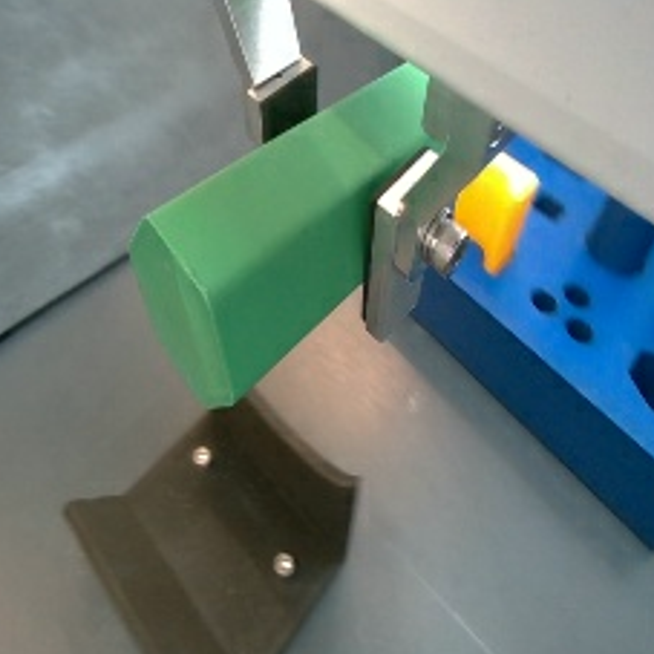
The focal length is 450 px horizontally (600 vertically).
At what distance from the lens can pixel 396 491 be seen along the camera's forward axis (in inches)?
11.58

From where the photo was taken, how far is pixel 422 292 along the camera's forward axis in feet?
1.167

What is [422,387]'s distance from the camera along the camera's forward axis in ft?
1.112

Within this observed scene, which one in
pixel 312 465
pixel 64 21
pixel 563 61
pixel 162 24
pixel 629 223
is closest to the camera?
pixel 563 61

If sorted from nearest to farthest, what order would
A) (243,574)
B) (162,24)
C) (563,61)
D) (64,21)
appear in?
(563,61) → (243,574) → (64,21) → (162,24)

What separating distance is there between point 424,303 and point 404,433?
0.275 ft

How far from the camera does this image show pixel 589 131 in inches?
2.51

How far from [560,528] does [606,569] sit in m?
0.029

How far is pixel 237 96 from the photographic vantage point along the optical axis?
0.458m

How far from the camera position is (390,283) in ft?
0.433

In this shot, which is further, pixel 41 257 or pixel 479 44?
pixel 41 257

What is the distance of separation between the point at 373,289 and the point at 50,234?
326 millimetres

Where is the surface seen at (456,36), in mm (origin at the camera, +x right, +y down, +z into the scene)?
(20, -34, 71)

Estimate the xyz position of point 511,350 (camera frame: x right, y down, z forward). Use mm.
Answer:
(126, 12, 311)

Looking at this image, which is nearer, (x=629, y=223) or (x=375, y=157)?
(x=375, y=157)

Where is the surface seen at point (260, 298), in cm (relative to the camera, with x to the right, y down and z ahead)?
(-1.6, -0.5, 10.9)

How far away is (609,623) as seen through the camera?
10.19 inches

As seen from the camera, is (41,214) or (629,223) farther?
(41,214)

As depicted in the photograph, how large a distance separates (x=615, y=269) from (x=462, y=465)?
0.535ft

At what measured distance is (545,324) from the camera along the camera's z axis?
0.309 m

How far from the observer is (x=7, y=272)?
33.8cm

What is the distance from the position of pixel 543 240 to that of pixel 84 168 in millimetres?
377

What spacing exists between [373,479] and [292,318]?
0.198m
